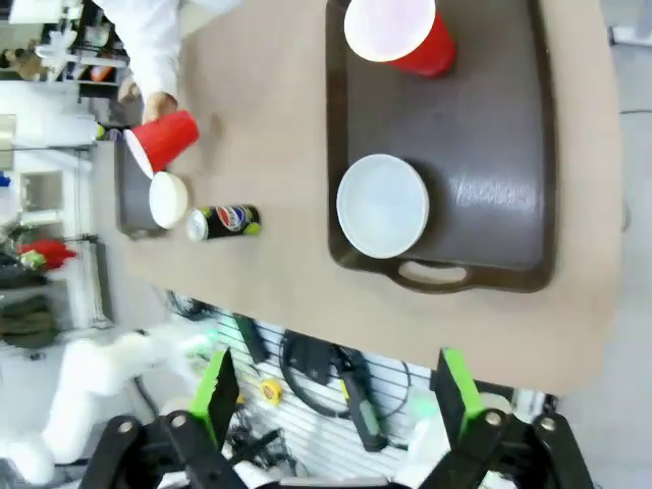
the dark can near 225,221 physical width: 47 mm
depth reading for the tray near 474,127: 379 mm
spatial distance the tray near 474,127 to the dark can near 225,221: 374 mm
